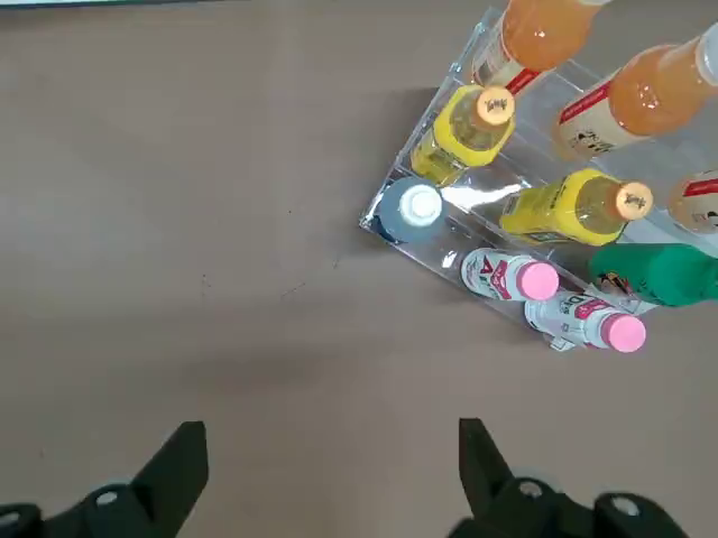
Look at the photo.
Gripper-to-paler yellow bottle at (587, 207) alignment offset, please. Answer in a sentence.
For a straight-on approach to the paler yellow bottle at (587, 207), shift the end effector 19 centimeters to the right and 8 centimeters up.
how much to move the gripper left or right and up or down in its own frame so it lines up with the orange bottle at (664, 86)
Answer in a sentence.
In the gripper's frame, pointing the fingers straight at the orange bottle at (664, 86) calls for a shift of 21 centimeters to the right and 16 centimeters up.
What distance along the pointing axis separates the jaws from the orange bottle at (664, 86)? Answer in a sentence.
The fingertips would draw level with the orange bottle at (664, 86) after a forward move of 16 centimeters.
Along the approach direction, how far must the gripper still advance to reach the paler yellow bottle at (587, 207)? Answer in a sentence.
Moving straight along its axis, the tool tip reaches the level of the paler yellow bottle at (587, 207) after 21 centimeters.
